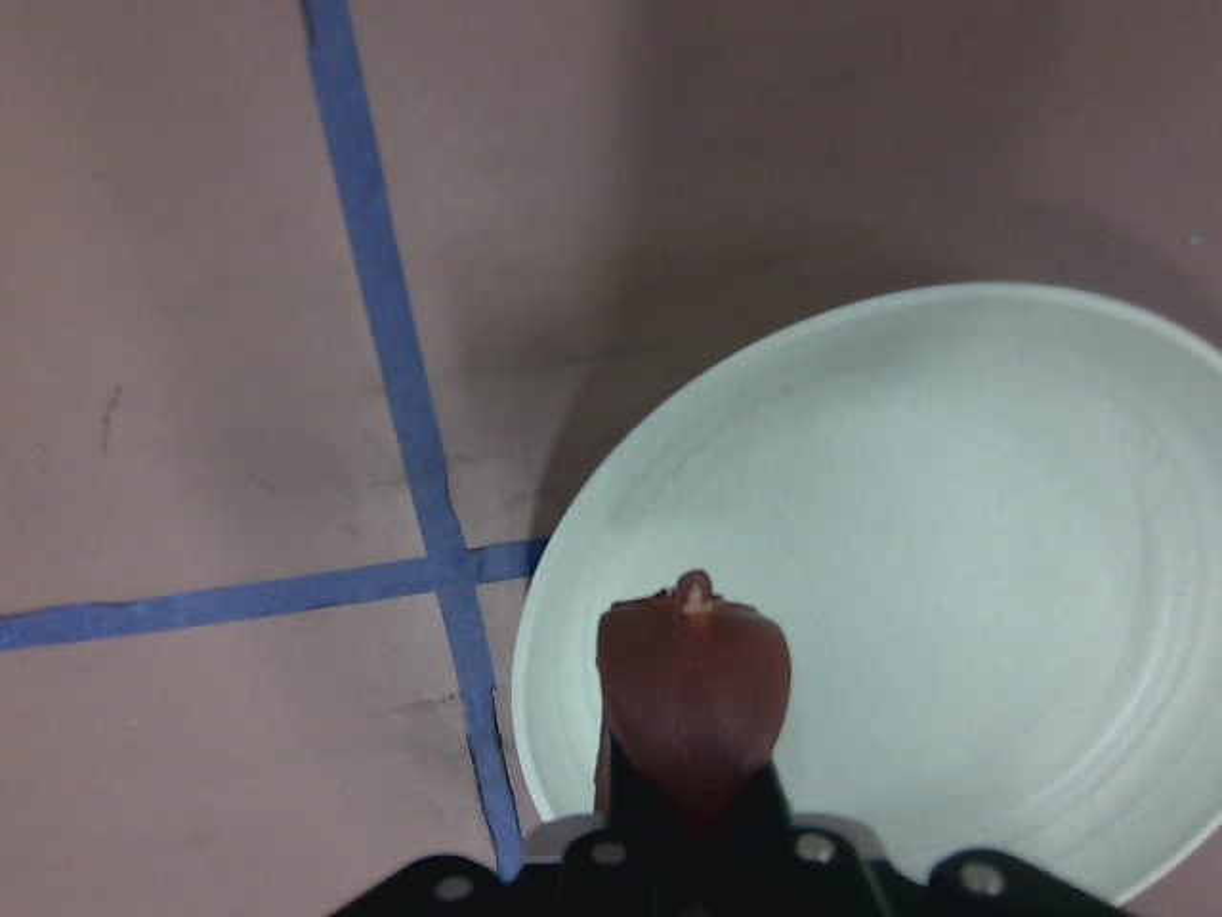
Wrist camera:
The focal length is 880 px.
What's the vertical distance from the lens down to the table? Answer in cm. 19.9 cm
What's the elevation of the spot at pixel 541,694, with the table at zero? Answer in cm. 2.0 cm
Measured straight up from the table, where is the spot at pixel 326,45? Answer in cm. 0.0 cm
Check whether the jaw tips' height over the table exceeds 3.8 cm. yep
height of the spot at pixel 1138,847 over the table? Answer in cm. 1.9 cm
